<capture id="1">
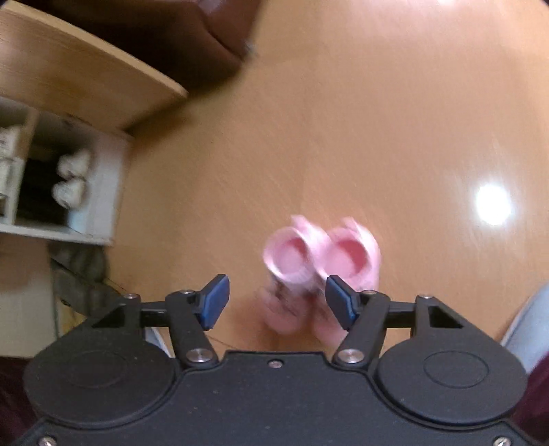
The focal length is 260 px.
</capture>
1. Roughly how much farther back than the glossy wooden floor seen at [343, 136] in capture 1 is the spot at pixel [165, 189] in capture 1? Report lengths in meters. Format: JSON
{"answer_m": 0.143}
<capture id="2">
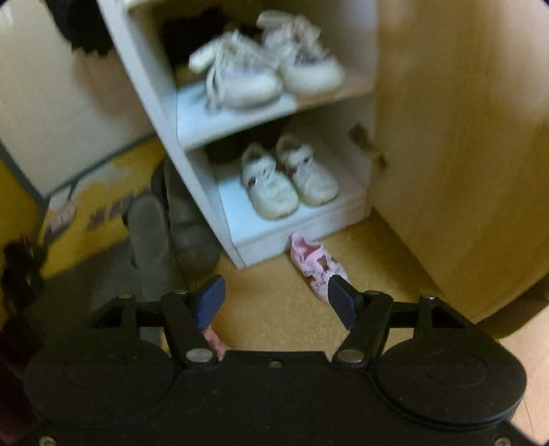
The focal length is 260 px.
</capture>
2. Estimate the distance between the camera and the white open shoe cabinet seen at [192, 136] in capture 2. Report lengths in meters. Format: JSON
{"answer_m": 0.267}
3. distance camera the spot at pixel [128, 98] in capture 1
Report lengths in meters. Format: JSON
{"answer_m": 0.329}
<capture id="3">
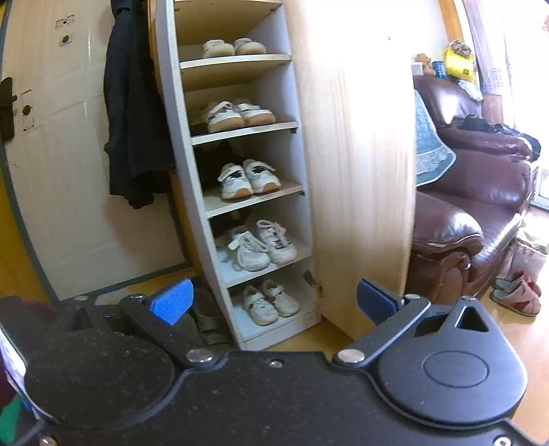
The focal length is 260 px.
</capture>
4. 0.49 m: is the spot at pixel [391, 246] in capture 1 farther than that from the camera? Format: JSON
{"answer": false}
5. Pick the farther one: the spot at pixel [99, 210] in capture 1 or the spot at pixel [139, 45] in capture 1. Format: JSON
{"answer": "spot at pixel [99, 210] in capture 1"}
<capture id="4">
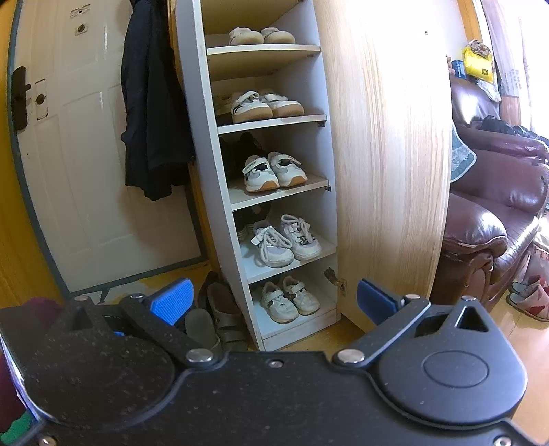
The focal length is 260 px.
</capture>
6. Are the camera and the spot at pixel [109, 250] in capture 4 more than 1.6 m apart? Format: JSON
{"answer": false}
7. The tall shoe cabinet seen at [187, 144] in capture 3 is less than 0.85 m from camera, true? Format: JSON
{"answer": true}
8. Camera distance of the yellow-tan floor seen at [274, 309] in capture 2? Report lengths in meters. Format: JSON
{"answer_m": 0.432}
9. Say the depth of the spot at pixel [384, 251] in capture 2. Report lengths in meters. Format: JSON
{"answer_m": 0.461}
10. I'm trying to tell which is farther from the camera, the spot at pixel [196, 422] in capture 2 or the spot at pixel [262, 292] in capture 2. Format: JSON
{"answer": "spot at pixel [262, 292] in capture 2"}
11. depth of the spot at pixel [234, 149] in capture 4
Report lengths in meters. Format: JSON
{"answer_m": 0.800}
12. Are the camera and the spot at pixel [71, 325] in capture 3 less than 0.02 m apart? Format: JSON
{"answer": false}
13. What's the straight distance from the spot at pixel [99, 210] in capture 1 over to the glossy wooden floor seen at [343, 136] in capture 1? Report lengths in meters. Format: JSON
{"answer_m": 0.556}
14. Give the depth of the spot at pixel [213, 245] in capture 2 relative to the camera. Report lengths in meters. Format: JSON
{"answer_m": 0.502}
